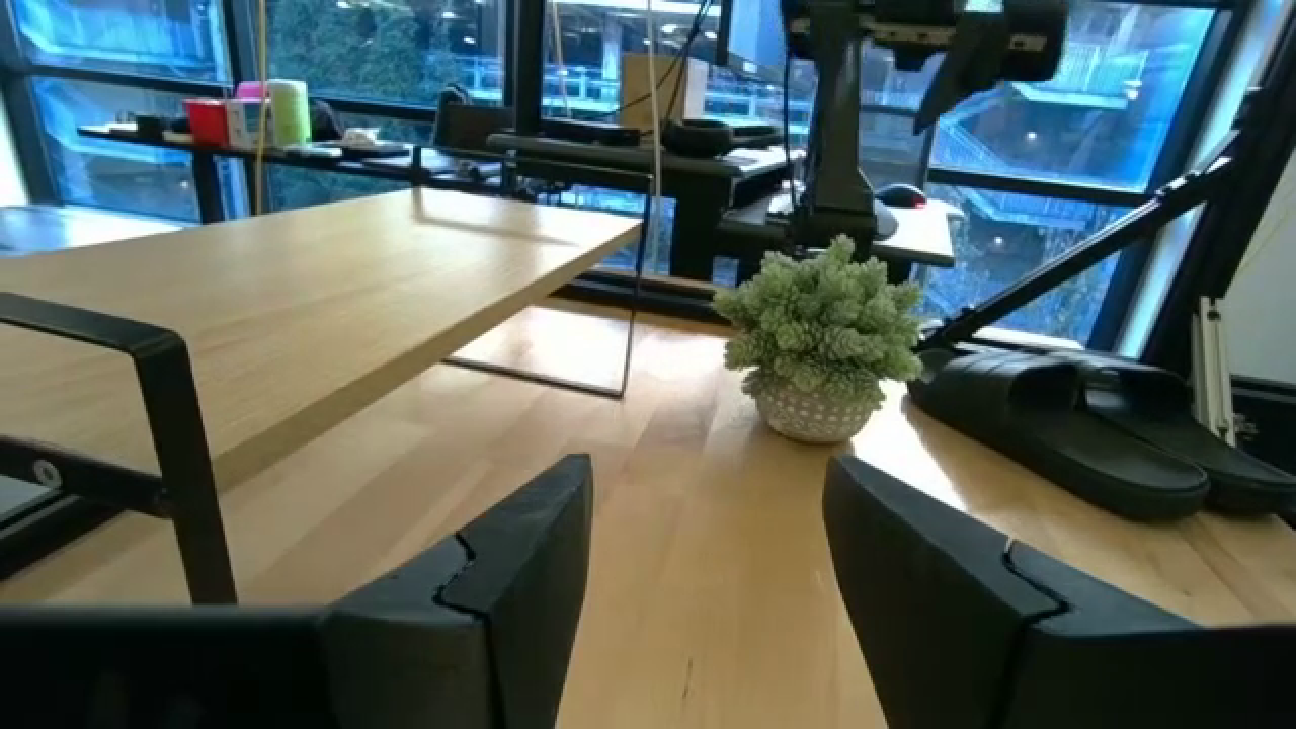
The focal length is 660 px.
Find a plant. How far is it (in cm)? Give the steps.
Position in the image: (823, 355)
Edge pixels: (764, 257), (880, 404)
Size in pixels = sqrt((880 - 764)^2 + (404 - 257)^2) = 187 px
Real size ≈ 13.3 cm
Depth = focal length * real size / size in pixels = 660 * 13.3 / 187 = 46.9 cm
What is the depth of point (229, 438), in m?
0.164
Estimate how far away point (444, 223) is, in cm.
43.6
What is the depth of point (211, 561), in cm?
15.5
